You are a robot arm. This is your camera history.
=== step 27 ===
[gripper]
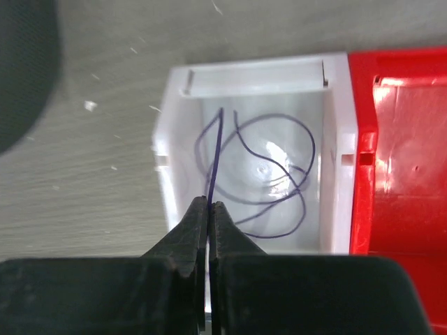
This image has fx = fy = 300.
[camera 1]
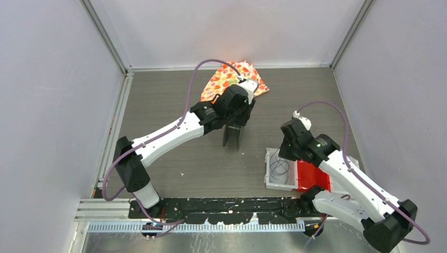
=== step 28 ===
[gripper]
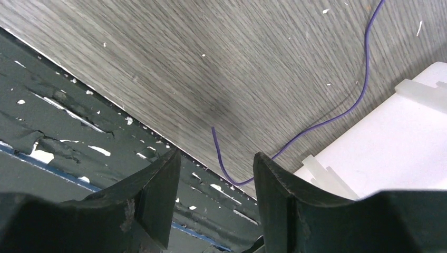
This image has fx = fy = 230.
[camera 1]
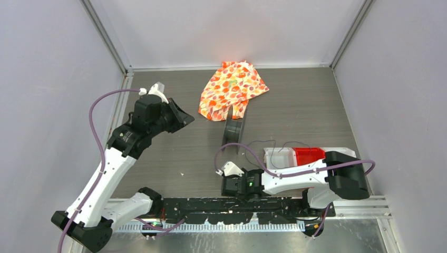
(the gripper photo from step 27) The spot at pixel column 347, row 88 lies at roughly 7 inches from the camera.
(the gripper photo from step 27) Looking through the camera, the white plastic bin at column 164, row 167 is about 8 inches away.
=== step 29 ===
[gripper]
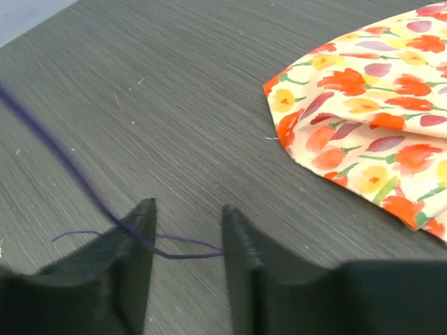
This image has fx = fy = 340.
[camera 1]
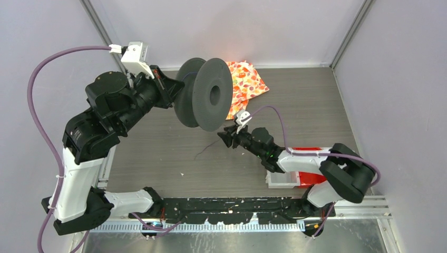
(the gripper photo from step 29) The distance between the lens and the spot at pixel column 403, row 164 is 11 inches.
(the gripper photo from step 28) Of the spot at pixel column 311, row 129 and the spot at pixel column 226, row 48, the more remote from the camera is the spot at pixel column 311, row 129.
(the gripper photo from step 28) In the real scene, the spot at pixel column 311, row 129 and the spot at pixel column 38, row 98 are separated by 7 inches, point to point.
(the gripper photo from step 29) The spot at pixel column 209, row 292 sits 10 inches from the camera.
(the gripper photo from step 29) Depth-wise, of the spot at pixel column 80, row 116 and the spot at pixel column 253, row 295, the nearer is the spot at pixel column 253, row 295.
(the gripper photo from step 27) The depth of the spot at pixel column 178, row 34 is 10 inches.
